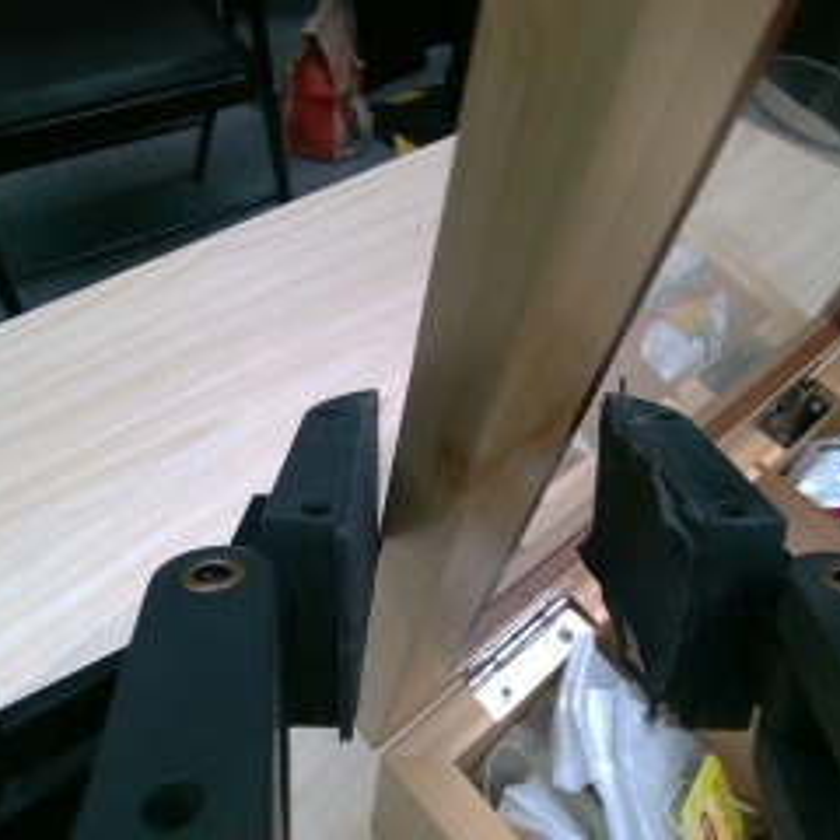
Report the depth value at the hinge near (505, 673).
Approximately 192 mm.

I need the width of the hinge near (505, 673).
Approximately 14 mm.

Estimate the distance from the camera to the lid near (572, 120).
Approximately 59 mm.

